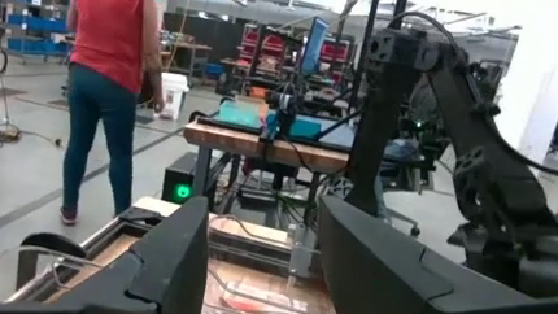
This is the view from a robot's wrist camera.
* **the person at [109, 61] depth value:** 208.6 cm
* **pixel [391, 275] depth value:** 7.2 cm
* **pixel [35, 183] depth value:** 291.2 cm
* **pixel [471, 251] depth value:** 46.5 cm
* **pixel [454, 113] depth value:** 51.6 cm
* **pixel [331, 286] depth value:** 9.8 cm
